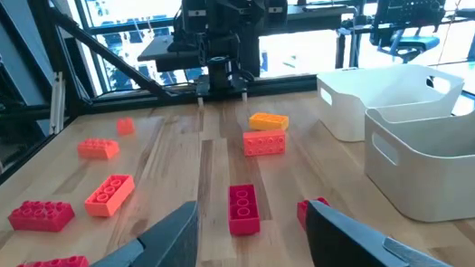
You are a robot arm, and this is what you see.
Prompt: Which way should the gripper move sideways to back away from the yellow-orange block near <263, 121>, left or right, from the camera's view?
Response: Left.

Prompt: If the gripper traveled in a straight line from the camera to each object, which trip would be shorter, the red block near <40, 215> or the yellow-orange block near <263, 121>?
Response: The red block.

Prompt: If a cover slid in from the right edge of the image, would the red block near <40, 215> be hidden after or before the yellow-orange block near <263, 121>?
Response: After.

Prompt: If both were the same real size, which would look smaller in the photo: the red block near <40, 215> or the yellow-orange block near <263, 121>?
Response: The yellow-orange block.

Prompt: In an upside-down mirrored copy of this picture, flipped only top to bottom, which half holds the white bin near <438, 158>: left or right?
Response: Right.

